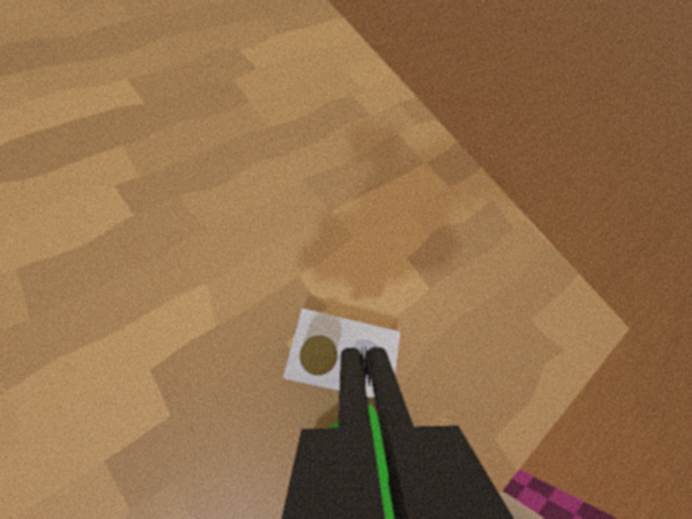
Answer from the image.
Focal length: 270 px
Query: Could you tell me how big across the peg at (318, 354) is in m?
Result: About 0.025 meters
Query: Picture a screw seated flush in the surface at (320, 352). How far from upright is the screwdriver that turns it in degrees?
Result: About 0 deg
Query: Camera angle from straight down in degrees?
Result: About 22 deg
